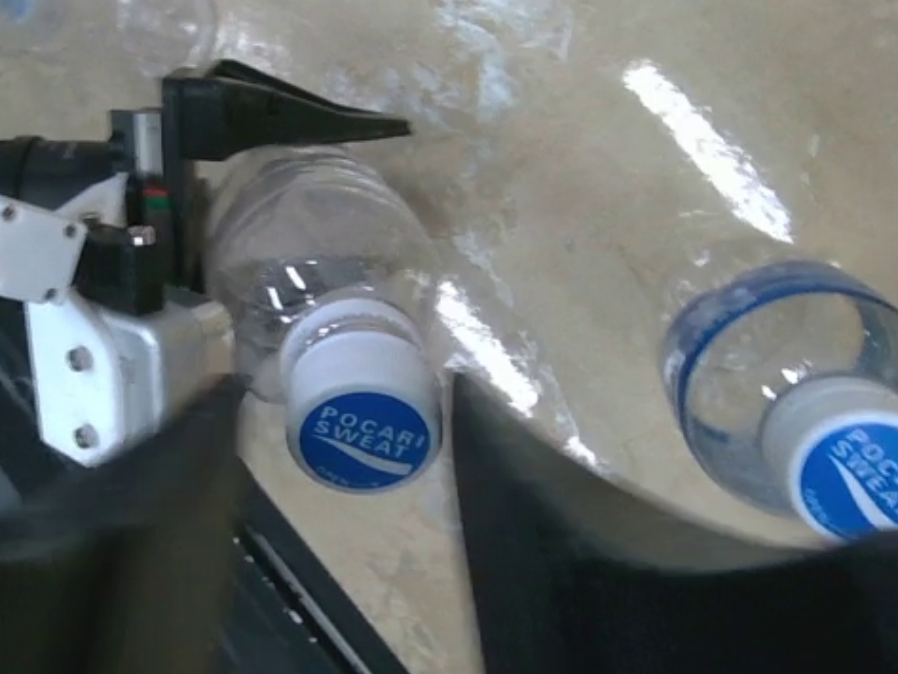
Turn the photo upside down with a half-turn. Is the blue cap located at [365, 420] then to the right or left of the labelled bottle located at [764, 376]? right
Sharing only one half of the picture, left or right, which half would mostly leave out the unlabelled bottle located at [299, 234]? right
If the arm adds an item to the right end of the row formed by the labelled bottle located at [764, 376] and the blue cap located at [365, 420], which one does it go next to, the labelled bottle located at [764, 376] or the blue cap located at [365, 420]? the labelled bottle
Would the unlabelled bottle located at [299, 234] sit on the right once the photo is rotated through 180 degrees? yes
